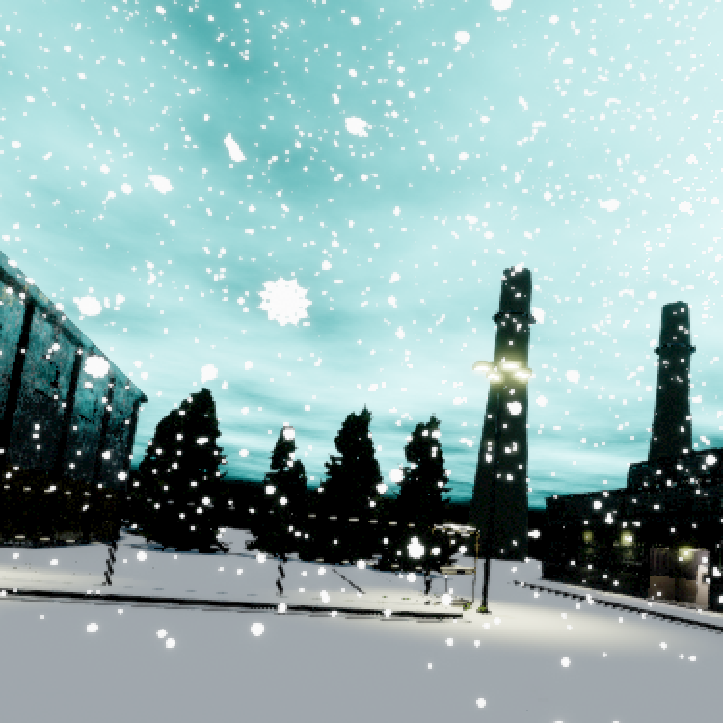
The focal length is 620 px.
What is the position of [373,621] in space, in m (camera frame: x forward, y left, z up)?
(18.77, -0.41, -8.36)

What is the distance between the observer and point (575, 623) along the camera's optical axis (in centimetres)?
2190

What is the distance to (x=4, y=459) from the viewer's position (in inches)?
1610

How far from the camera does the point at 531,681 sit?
1144 cm

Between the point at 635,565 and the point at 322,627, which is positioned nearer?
the point at 322,627

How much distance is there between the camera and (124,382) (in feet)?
210

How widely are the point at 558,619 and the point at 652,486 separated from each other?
66.8 feet

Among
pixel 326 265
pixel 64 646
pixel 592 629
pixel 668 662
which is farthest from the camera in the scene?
pixel 592 629

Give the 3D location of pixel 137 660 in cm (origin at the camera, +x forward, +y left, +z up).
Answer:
(1156, 410, -566)

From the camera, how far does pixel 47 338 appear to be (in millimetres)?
47330

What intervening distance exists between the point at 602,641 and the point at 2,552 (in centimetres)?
3202

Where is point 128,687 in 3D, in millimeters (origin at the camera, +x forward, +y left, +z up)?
(9637, 3589, -5152)

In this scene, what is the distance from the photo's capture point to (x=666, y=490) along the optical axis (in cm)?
3772

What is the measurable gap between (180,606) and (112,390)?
47053mm

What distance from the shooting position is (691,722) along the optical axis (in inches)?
353

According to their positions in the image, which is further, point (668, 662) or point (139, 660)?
point (668, 662)

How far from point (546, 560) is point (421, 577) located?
17470 mm

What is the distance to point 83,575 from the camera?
2591 centimetres

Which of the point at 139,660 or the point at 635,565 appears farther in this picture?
the point at 635,565

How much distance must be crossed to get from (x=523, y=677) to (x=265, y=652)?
555 centimetres

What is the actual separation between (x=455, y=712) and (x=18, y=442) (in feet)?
138

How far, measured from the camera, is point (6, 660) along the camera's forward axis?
36.4ft

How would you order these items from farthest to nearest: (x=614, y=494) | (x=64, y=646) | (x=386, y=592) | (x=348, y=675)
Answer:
(x=614, y=494) > (x=386, y=592) > (x=64, y=646) > (x=348, y=675)
